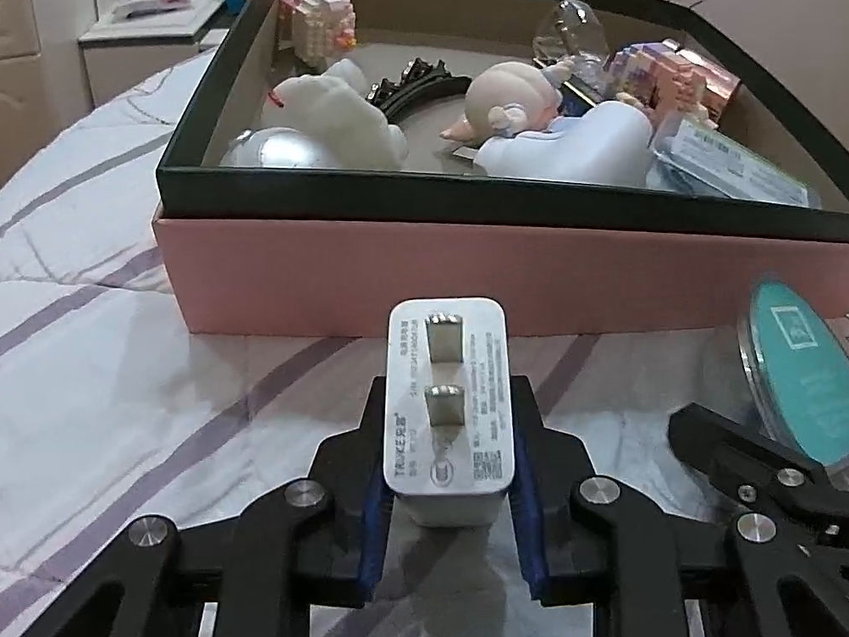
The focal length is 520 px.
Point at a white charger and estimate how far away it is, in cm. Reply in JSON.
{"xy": [449, 413], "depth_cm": 8.9}
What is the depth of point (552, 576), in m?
0.062
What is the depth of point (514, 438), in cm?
9.1
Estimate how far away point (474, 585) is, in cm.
10.7
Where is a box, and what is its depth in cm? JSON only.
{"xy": [267, 253], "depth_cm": 12.5}
